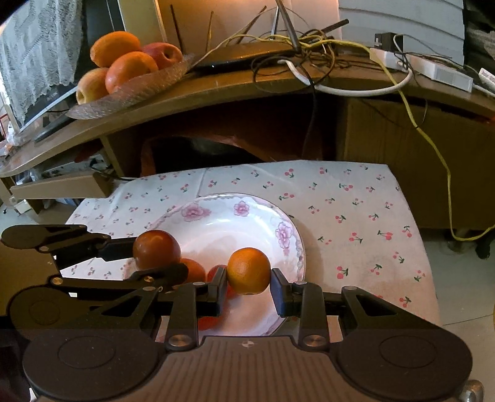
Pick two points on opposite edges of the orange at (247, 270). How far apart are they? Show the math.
Physical size ≈ 2.9 cm
Edges: (247, 247), (249, 294)
Size in the image = √((249 - 247)² + (294 - 247)²) = 47 px
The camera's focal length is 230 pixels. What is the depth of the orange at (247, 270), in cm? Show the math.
Depth = focal length · physical size / size in the image = 230 · 2.9 / 47 = 14.2 cm
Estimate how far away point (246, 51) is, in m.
0.345
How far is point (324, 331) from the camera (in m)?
0.060
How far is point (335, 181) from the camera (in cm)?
28.7
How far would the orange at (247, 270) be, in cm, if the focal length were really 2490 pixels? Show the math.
Depth = focal length · physical size / size in the image = 2490 · 2.9 / 47 = 153.6 cm
